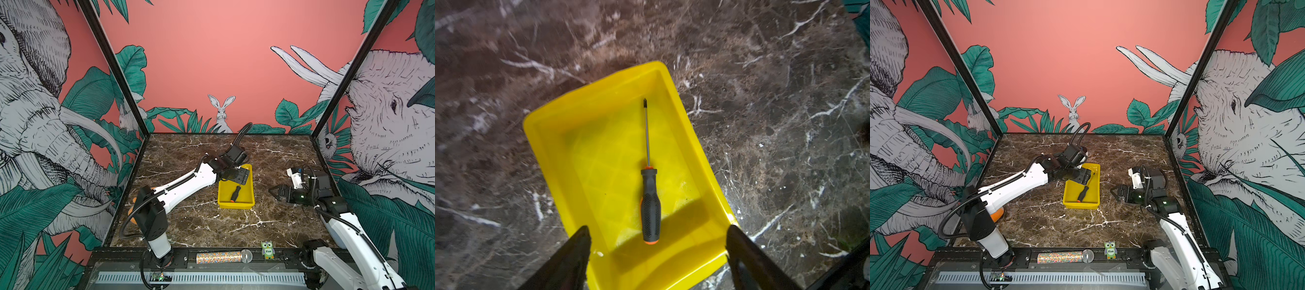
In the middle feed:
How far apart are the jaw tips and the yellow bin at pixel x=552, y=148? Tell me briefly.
Looks like 17.9 cm.
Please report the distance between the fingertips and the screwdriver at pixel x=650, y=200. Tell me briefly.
About 14.4 cm straight-line.
